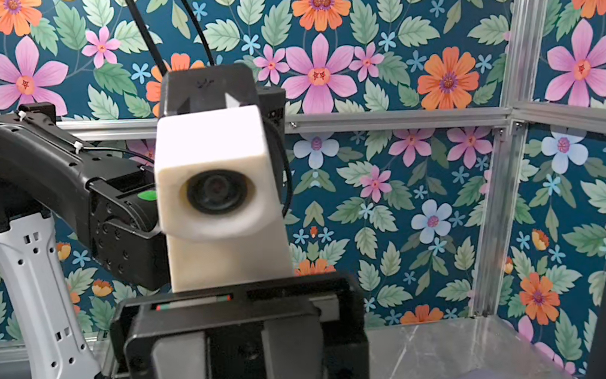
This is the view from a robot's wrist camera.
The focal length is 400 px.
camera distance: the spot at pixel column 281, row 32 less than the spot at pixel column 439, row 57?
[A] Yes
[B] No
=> A
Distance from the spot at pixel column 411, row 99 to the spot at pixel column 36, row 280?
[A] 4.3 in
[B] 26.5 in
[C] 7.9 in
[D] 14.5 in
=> B
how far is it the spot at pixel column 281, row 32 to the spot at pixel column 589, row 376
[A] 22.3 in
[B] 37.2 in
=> A
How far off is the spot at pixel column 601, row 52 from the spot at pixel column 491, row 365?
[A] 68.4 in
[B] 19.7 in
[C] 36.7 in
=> B
